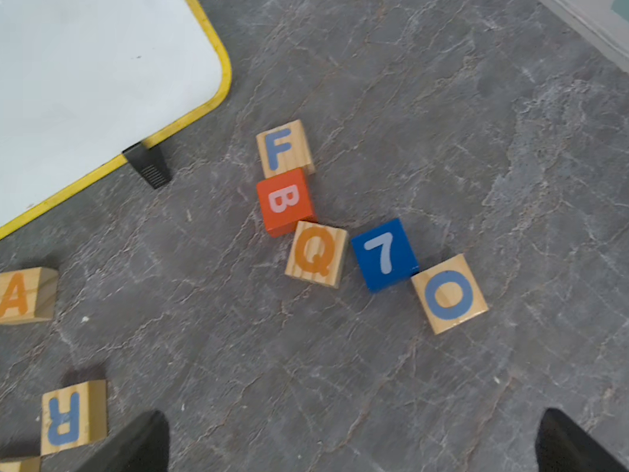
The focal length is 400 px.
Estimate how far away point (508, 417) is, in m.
0.201
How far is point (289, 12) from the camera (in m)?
0.296
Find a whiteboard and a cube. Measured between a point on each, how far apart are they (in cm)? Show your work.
Whiteboard: at (6, 36), depth ≈ 21.3 cm
Cube: at (388, 262), depth ≈ 21.7 cm
Difference in the image plane ≈ 23.5 cm
Depth difference = 21.7 - 21.3 = 0.4 cm
Straight-line distance = √(difference in the image plane² + depth difference²) = √(23.5² + 0.4²) = 23.5 cm
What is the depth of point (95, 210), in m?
0.273
